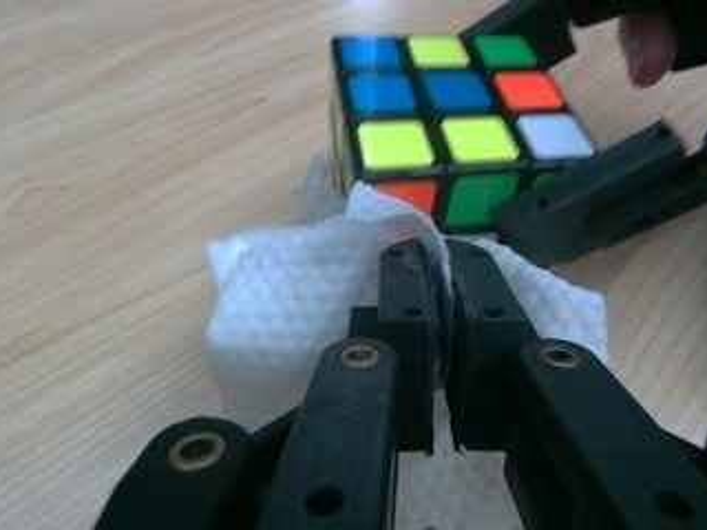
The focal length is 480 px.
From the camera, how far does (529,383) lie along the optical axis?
0.210 ft

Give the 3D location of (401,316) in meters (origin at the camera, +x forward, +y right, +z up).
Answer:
(0.073, 0.007, -0.008)

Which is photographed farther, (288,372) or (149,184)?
(149,184)

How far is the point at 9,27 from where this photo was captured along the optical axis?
250 mm

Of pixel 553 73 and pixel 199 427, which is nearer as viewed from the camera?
pixel 199 427

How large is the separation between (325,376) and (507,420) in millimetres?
31

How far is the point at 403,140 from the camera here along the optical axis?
0.332 ft

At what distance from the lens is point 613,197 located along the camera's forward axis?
0.316 ft

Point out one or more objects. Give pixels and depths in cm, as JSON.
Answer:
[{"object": "folded white wipe", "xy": [283, 299], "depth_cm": 8.8}]

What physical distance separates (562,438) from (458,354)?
2.8 centimetres

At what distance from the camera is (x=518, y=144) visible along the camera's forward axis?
0.10 meters

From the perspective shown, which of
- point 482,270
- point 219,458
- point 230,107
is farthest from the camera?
point 230,107

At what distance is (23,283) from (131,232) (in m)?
0.04

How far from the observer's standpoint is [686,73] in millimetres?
260

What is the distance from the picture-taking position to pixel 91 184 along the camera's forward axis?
0.19 metres

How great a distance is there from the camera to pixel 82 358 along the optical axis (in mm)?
149

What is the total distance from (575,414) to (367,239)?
48 mm

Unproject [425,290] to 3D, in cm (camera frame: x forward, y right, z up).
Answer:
(8.0, 1.2, -0.4)
